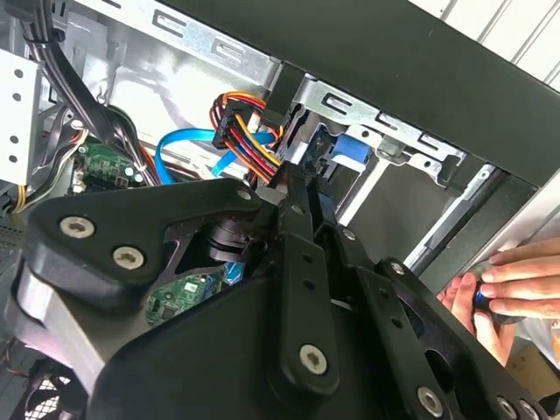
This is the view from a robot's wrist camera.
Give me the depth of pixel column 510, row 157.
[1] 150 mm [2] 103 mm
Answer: 1
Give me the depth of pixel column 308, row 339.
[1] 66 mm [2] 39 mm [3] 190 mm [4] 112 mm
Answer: 1
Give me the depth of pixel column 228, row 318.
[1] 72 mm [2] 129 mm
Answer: 1
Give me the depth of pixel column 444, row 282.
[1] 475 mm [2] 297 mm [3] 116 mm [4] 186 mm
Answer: 4
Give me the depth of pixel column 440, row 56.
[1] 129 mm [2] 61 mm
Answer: 1
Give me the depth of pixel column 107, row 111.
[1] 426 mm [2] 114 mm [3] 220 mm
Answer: 3
